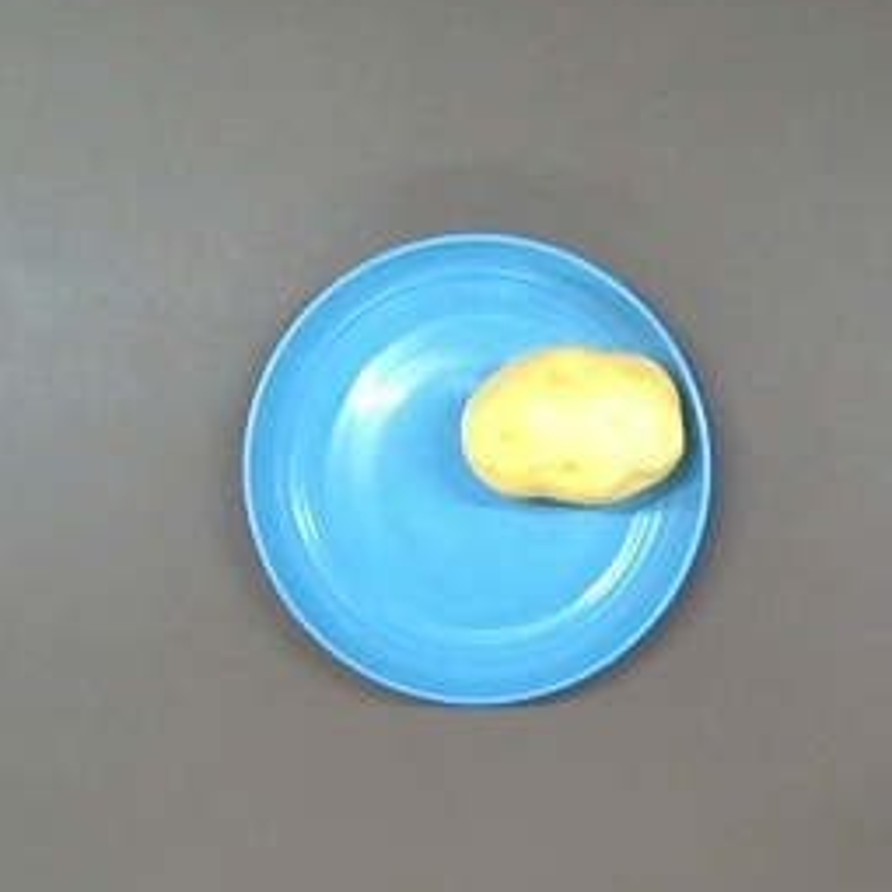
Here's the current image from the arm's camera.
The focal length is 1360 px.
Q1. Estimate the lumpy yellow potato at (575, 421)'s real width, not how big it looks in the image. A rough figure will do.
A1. 6 centimeters.

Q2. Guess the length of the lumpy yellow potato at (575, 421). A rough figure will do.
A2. 9 centimeters.

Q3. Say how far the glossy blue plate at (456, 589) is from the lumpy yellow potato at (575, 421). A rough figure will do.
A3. 10 centimeters.

